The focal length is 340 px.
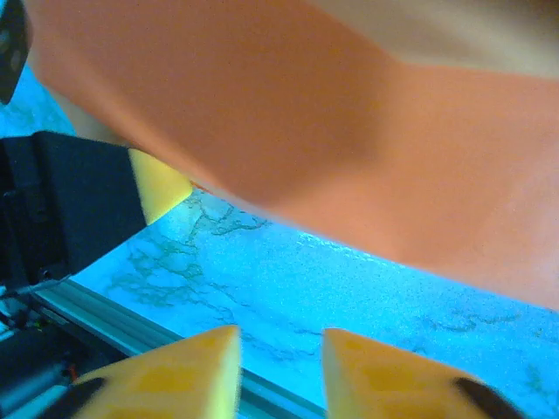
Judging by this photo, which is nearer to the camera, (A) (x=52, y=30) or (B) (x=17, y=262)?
(B) (x=17, y=262)

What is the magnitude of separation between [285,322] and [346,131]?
10.2 centimetres

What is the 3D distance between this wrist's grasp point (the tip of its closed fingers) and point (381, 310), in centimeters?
7.0

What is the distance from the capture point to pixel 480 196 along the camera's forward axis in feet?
0.380

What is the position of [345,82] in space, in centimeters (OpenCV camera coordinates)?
(2.5, -4.9, 12.8)

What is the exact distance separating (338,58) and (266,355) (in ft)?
0.510

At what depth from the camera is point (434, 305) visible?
13.5 cm

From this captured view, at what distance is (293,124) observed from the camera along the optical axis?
0.145 m

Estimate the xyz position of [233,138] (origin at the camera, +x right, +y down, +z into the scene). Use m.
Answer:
(-0.022, -0.035, 0.163)

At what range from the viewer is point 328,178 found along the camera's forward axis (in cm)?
14.3

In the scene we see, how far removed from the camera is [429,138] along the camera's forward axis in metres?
0.119

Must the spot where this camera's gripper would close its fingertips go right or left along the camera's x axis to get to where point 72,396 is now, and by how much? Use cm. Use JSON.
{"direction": "left", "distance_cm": 3.7}

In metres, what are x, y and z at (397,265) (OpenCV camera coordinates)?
(0.048, 0.022, 0.138)

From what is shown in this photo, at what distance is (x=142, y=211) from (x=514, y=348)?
157 millimetres

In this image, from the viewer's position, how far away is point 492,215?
0.379 feet

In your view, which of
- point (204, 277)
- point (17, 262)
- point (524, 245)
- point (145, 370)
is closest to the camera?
point (145, 370)

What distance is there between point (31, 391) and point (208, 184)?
0.266 m

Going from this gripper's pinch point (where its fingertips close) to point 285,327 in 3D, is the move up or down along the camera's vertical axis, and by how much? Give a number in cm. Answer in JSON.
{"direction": "down", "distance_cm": 2.4}

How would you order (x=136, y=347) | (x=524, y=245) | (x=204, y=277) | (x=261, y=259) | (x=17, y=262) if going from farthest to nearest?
(x=136, y=347) → (x=204, y=277) → (x=261, y=259) → (x=17, y=262) → (x=524, y=245)

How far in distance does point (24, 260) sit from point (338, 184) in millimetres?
130

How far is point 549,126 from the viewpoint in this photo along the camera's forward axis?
101 mm

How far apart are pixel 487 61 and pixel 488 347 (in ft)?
0.332

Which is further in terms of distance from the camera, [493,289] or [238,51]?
[238,51]

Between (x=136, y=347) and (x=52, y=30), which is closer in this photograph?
(x=52, y=30)

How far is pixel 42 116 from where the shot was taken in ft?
0.811

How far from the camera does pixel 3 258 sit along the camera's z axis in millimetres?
130

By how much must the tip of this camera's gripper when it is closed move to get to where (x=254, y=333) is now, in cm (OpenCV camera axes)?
(-1.5, 3.2, 10.0)
